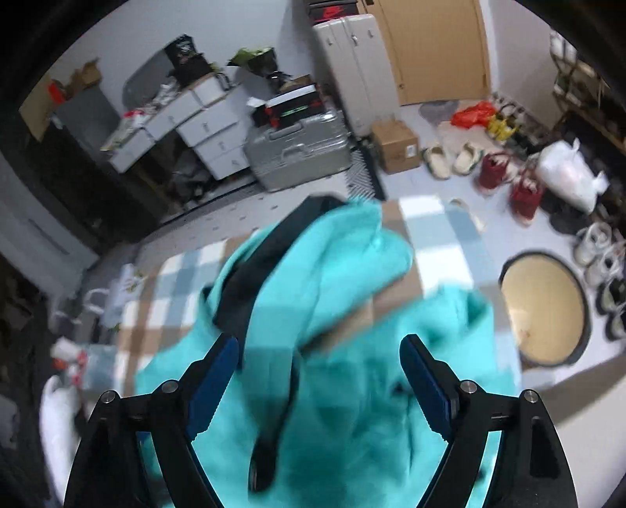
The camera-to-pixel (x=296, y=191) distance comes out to 107.8 centimeters.
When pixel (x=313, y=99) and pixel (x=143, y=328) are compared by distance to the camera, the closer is pixel (x=143, y=328).
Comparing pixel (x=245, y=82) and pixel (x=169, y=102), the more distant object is pixel (x=245, y=82).
